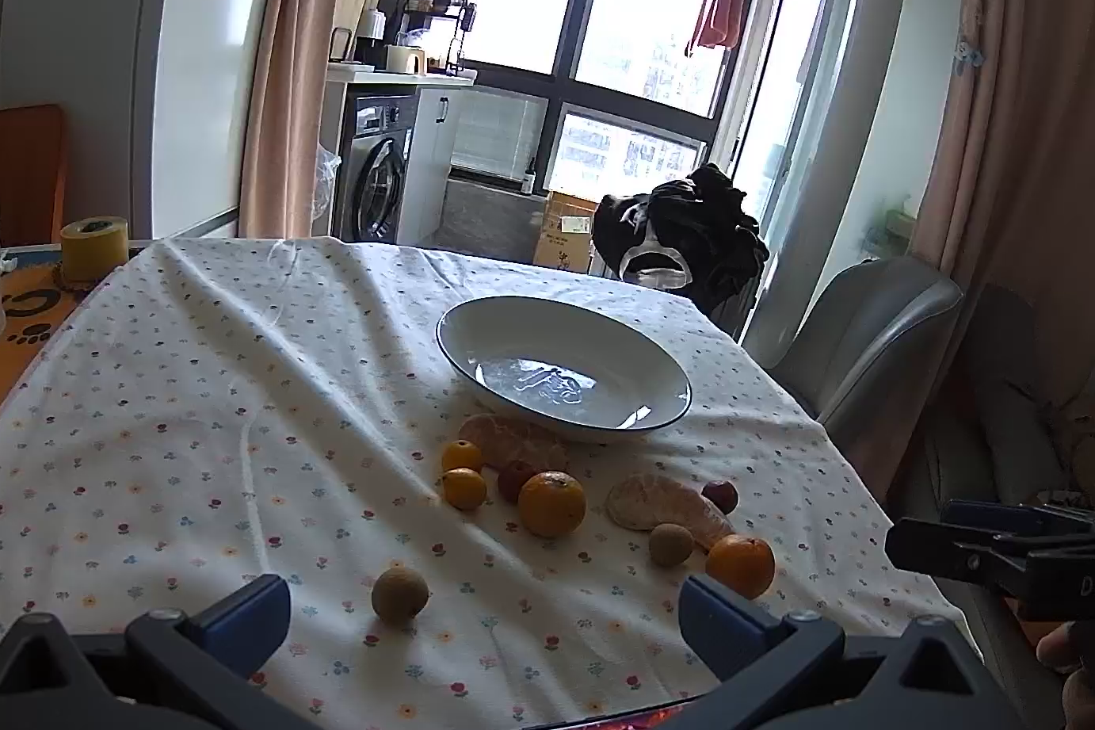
To drag a cursor across this photo from the orange at pixel x=553, y=498 to the yellow tape roll, which way would you move the mouse, left or right?
1. left 2. right
1

Suppose a sound pulse were emitted from the camera. Which would it hit sooner, the pale round fruit at pixel x=398, y=595 or the yellow tape roll?
1. the pale round fruit 2. the yellow tape roll
1

Assuming x increases rightward, does the yellow tape roll have a smaller x-coordinate than the image's centre pixel?
1. yes 2. no
1

If depth keying removed only the more distant of the orange at pixel x=553, y=498 and the yellow tape roll, would the yellow tape roll stay in the picture?
1. no 2. yes
1

